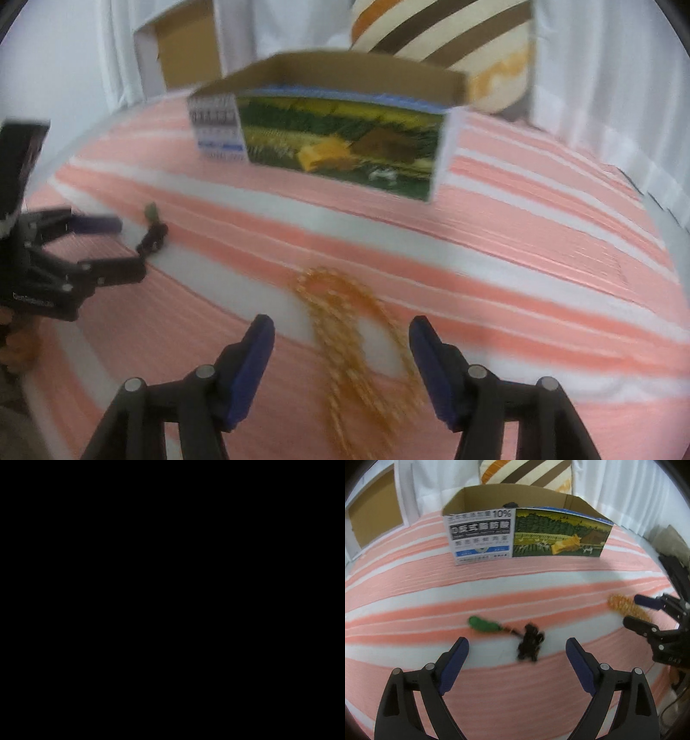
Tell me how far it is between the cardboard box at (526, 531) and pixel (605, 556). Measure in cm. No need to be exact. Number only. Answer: 20
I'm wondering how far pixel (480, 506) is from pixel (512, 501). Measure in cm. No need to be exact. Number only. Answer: 8
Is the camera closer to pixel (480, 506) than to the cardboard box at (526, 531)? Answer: No.
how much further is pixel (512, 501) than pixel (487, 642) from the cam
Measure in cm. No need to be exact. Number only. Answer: 14
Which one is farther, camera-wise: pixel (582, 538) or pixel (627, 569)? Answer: pixel (627, 569)
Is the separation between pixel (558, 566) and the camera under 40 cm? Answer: Yes.
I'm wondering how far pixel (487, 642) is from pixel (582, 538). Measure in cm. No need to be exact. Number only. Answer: 20
